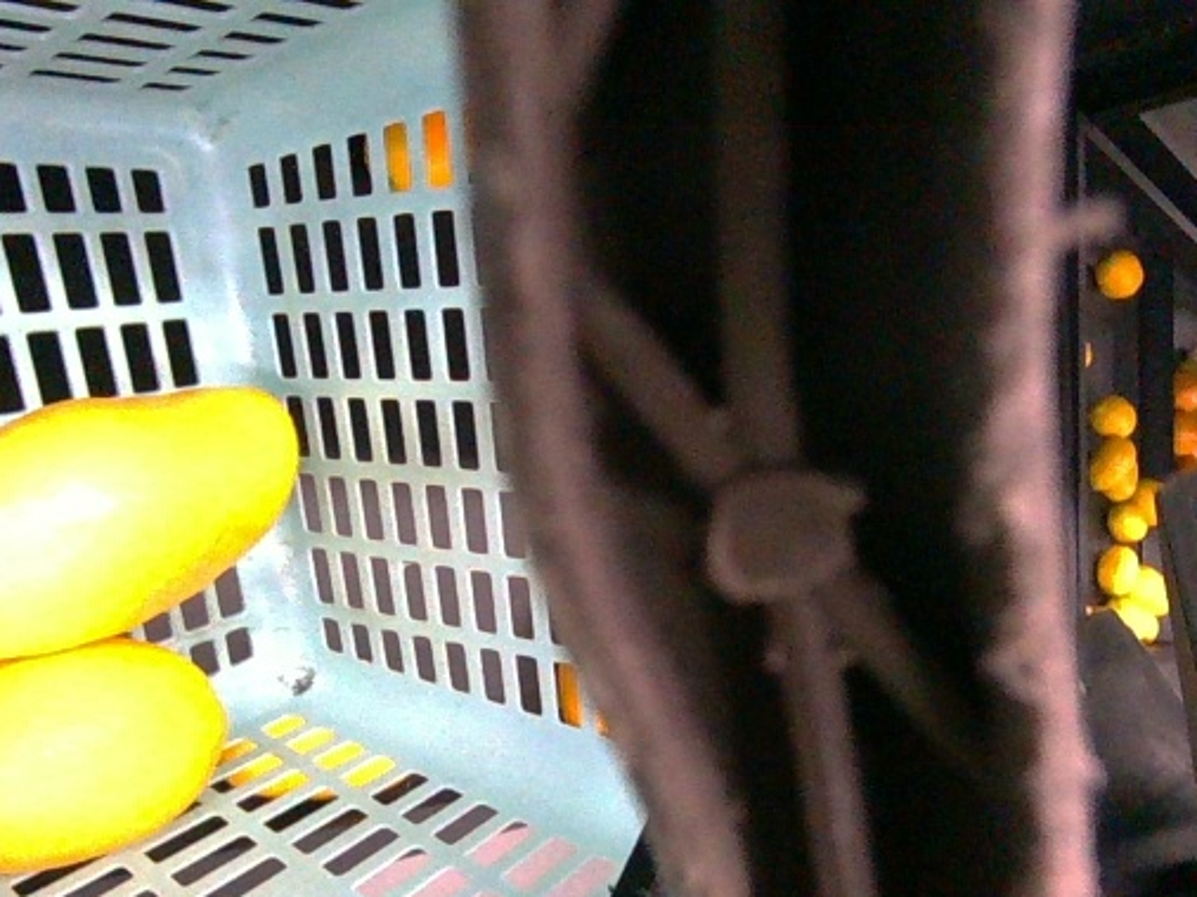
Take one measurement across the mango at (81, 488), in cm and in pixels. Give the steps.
Physical span ≈ 6.1 cm
Edges: (50, 405), (133, 626)
Span in the image = √((133 - 50)² + (626 - 405)²) = 236 px
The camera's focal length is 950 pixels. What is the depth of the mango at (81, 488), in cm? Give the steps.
Distance from the camera = focal length × physical span / span in the image = 950 × 6.1 / 236 = 24.6 cm
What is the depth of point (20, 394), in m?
0.268
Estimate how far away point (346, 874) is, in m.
0.267
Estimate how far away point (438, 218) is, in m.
0.262
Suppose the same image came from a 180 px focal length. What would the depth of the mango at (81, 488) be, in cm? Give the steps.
Distance from the camera = focal length × physical span / span in the image = 180 × 6.1 / 236 = 4.7 cm
